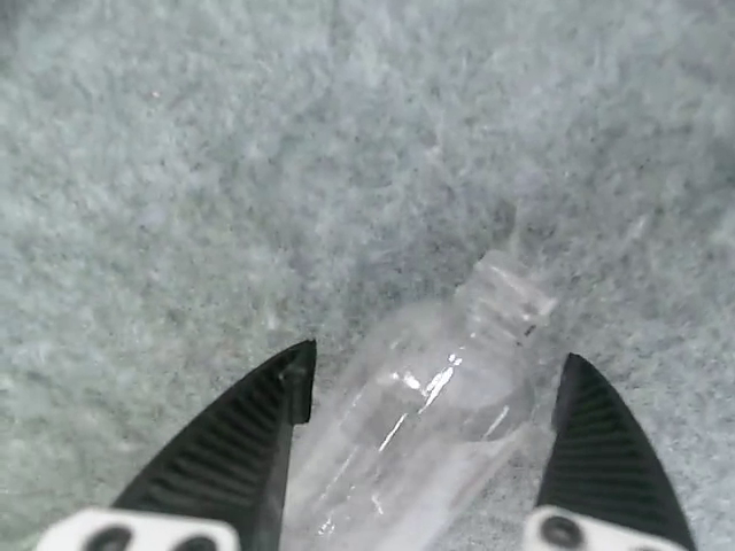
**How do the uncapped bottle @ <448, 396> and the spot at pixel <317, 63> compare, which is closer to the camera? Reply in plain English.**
The closer one is the spot at pixel <317, 63>.

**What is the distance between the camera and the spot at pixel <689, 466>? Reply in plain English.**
That's 16.0cm.

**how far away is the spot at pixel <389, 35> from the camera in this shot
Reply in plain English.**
Around 11.2cm.

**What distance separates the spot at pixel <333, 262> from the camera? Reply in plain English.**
Looks like 13.1cm.

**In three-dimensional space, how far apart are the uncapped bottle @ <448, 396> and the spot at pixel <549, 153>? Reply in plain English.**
I get 7.1cm.

